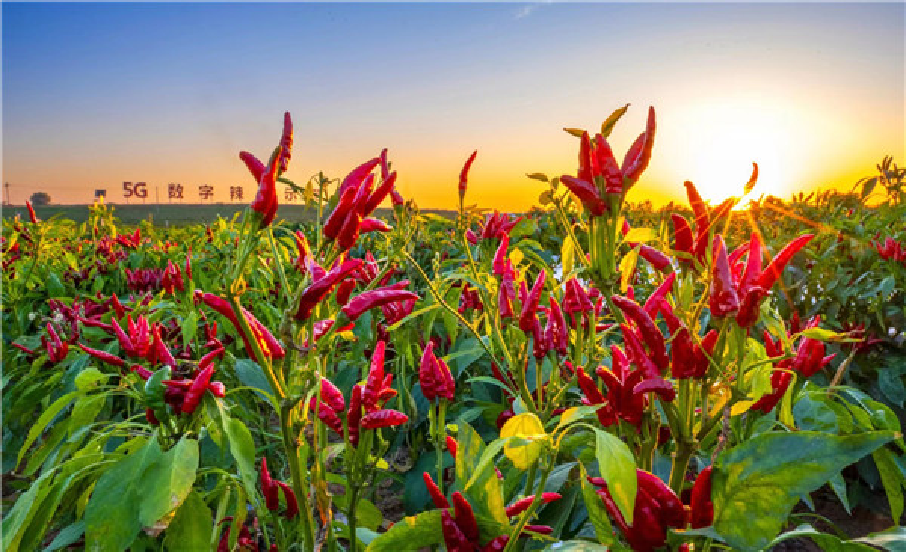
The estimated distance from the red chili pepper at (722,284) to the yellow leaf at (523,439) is 8.5 in.
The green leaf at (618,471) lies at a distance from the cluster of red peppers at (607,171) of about 10.4 in.
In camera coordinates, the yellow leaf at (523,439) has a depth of 23.7 in.
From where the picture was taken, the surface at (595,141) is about 29.0 in away.
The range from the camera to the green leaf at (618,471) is 22.5 in.
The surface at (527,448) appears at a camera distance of 24.0 in.
